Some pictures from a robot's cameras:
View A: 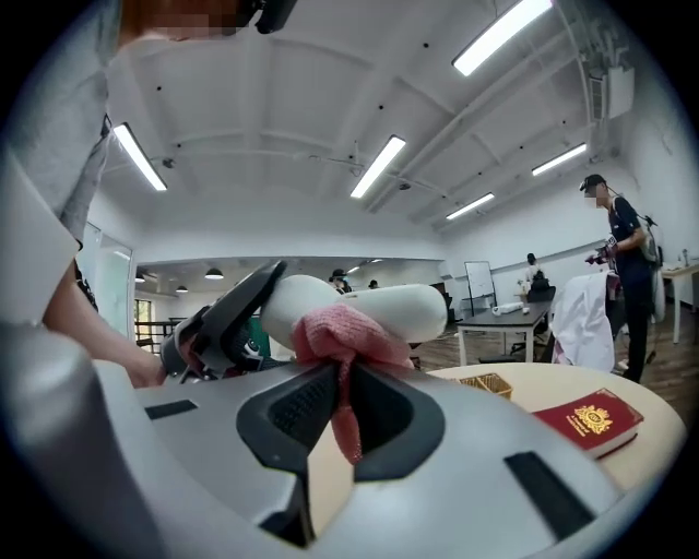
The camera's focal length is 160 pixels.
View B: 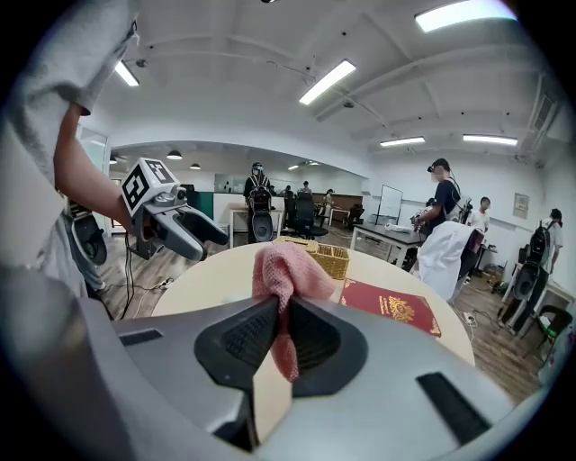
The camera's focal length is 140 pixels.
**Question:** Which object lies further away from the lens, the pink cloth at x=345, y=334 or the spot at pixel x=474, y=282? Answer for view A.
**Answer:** The spot at pixel x=474, y=282

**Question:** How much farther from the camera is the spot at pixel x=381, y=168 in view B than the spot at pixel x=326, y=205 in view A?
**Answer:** 60 cm

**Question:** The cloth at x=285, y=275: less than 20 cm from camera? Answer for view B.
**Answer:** Yes

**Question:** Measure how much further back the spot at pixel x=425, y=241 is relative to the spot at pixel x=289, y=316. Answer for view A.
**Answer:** 469 cm

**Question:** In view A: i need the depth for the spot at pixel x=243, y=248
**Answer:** 289 cm

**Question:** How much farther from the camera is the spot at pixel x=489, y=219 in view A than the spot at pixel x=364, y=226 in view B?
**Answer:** 191 cm

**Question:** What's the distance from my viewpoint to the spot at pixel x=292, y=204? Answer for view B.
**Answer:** 300 cm

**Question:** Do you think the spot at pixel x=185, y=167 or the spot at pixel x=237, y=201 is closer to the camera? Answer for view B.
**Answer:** The spot at pixel x=237, y=201

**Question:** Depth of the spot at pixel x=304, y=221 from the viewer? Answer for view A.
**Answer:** 345 cm

